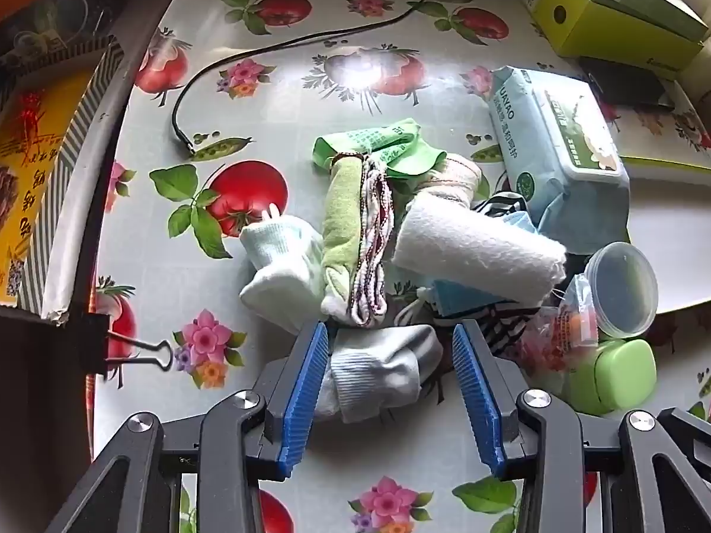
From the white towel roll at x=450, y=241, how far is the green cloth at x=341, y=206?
Just about 0.070 m.
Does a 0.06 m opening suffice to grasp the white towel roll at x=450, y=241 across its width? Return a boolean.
True
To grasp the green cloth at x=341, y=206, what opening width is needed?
The green cloth at x=341, y=206: about 0.023 m.
